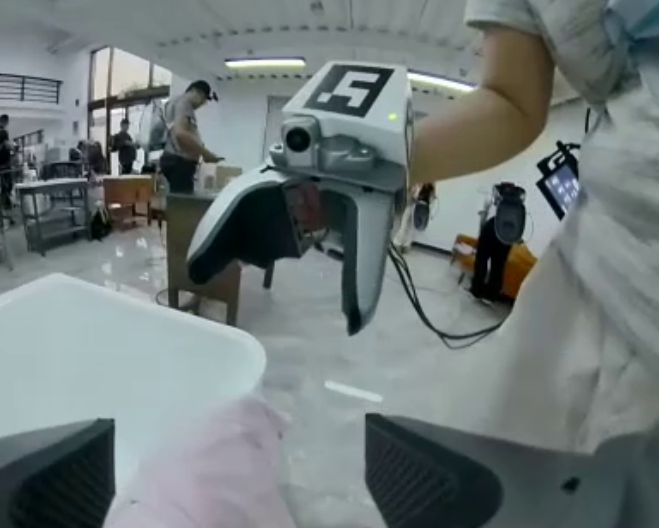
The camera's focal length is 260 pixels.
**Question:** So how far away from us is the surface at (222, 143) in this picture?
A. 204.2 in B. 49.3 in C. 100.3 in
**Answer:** A

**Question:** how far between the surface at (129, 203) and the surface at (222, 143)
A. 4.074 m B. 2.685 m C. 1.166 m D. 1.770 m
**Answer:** B

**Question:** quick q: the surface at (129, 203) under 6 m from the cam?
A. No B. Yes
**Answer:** B

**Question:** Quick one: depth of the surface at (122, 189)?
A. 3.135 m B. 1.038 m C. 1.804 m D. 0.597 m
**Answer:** A

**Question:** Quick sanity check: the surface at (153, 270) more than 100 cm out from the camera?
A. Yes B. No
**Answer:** A

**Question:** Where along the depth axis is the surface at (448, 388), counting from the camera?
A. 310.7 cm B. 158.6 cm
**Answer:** B

